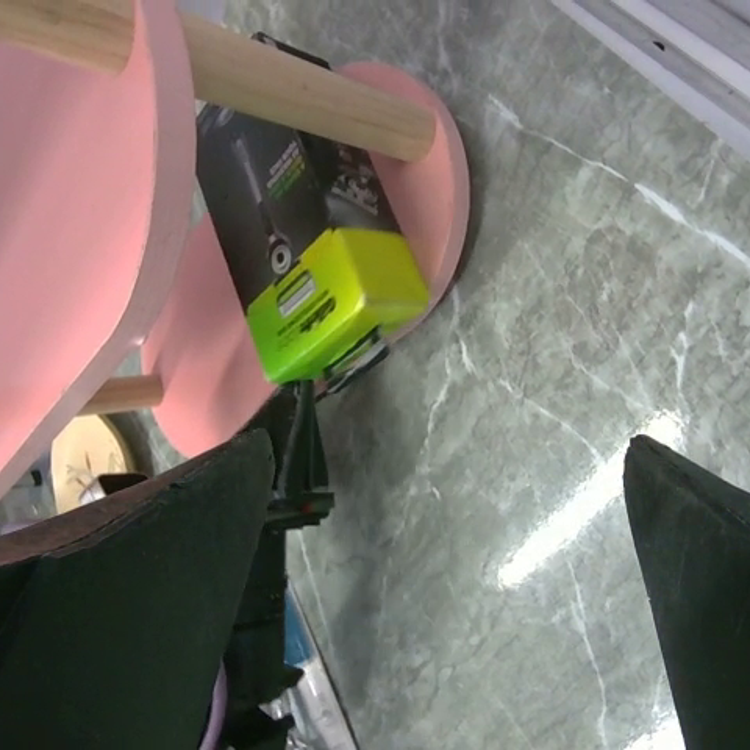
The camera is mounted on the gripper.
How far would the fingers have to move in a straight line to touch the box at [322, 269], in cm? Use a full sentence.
From the fingertips, the distance to the box comes to 20.5 cm.
